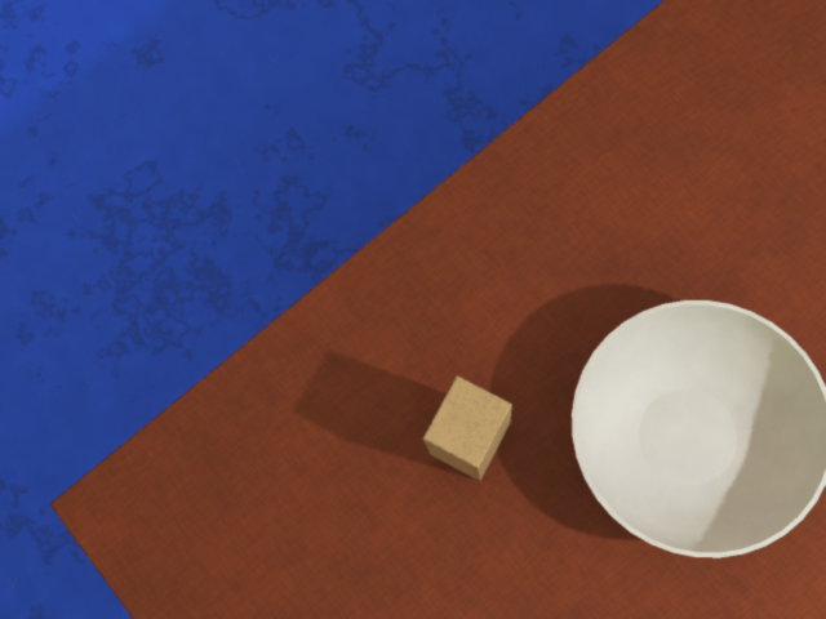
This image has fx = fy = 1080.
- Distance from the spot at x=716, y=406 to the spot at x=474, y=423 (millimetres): 193
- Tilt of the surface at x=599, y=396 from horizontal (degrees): 52
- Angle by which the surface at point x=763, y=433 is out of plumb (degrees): 55
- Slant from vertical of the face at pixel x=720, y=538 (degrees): 30
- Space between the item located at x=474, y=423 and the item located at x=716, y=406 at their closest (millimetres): 40
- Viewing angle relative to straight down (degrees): 15
